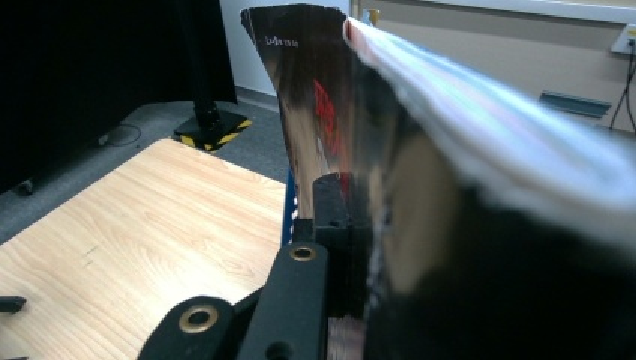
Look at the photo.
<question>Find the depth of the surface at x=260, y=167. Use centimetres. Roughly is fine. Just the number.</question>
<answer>159</answer>
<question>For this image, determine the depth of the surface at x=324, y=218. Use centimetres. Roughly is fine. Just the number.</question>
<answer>9</answer>
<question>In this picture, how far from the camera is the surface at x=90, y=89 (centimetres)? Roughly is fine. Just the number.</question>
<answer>146</answer>
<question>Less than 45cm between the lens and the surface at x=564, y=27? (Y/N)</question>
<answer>N</answer>
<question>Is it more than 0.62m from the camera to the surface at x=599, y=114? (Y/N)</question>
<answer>Y</answer>
